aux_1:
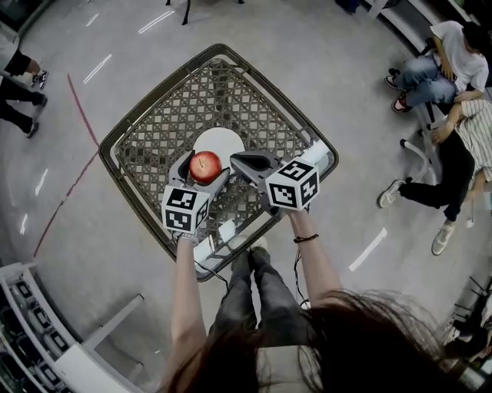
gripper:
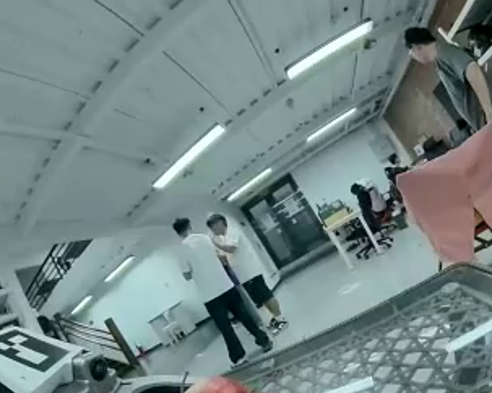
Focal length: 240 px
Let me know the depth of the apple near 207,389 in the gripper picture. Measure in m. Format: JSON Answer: {"value_m": 0.11}
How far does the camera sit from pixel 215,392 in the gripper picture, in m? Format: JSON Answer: {"value_m": 0.11}
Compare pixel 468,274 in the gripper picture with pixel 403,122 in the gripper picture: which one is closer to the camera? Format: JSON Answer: {"value": "pixel 468,274 in the gripper picture"}
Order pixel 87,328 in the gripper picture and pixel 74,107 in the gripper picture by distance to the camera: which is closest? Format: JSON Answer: {"value": "pixel 74,107 in the gripper picture"}
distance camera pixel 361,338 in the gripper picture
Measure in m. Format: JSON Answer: {"value_m": 0.35}
